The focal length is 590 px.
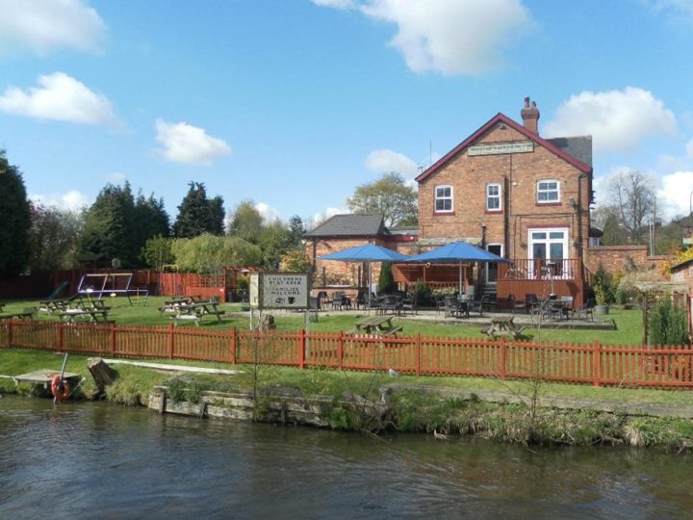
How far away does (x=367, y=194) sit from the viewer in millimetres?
66835

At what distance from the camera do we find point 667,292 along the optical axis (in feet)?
44.5

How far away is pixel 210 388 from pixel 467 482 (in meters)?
5.64

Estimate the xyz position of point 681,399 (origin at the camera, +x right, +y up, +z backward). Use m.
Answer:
(5.49, -2.28, -9.43)

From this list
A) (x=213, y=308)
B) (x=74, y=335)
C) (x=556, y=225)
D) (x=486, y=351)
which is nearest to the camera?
(x=486, y=351)

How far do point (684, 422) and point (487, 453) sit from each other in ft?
10.1

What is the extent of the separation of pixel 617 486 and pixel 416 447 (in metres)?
2.99

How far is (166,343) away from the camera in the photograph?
1399cm

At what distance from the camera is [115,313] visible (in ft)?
76.7

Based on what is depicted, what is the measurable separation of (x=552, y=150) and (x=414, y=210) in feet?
127

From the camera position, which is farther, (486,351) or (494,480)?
(486,351)

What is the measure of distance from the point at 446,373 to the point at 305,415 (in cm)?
290

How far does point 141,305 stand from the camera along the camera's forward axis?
27104 millimetres

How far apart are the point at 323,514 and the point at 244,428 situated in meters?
3.95

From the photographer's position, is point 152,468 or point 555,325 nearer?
point 152,468

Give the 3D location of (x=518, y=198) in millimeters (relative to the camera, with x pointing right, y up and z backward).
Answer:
(8167, 2904, -27593)

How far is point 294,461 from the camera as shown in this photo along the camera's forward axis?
8.76 m

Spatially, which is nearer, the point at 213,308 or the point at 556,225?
the point at 213,308

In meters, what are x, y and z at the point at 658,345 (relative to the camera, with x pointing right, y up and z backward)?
(5.76, -1.57, -10.64)

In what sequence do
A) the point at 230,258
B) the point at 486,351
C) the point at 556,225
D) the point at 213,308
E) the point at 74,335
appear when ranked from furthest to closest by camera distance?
the point at 230,258 > the point at 556,225 > the point at 213,308 > the point at 74,335 > the point at 486,351

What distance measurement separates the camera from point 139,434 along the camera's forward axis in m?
10.1

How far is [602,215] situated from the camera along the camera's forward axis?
60.7 meters

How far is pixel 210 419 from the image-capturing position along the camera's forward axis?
1116cm
